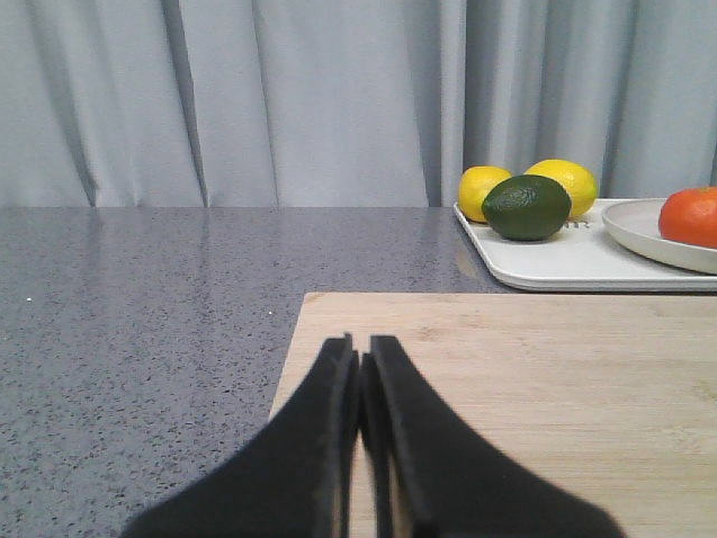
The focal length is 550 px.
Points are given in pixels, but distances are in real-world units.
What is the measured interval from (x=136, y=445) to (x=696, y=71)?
71.1cm

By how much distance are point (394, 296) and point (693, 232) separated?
28.5 centimetres

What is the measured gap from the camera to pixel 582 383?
0.931 ft

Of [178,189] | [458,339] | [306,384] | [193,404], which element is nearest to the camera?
[306,384]

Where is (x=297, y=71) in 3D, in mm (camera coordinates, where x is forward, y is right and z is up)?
(648, -72, 235)

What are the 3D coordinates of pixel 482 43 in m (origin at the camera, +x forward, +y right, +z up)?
(0.665, 0.151, 0.276)

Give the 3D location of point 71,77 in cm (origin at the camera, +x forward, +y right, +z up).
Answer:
(64.1, -33.5, 22.4)

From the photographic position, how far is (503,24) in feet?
2.122

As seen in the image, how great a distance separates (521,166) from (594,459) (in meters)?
0.550

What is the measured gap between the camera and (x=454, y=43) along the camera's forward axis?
63.1 cm

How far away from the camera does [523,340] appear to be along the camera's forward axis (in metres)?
0.326

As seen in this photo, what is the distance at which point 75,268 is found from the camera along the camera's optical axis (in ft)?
1.621

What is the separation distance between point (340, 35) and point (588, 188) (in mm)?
328

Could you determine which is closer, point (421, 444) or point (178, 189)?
point (421, 444)

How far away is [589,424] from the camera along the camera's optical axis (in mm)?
252

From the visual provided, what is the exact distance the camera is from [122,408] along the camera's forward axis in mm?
292

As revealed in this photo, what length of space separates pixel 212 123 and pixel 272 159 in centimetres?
8.3

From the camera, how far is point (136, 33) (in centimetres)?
61.7

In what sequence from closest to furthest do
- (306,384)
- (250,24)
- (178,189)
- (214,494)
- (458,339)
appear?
1. (214,494)
2. (306,384)
3. (458,339)
4. (250,24)
5. (178,189)

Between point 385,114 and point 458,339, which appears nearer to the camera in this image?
point 458,339

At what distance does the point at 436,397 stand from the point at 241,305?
0.335m

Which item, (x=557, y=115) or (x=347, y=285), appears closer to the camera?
(x=347, y=285)

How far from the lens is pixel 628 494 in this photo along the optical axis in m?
0.213
